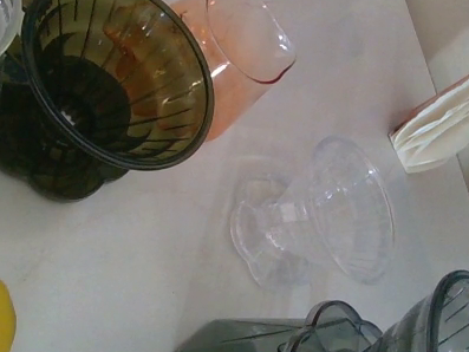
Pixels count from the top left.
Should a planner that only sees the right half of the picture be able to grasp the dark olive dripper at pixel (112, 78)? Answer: no
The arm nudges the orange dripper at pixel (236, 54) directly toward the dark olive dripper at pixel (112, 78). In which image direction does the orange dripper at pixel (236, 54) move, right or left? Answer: left
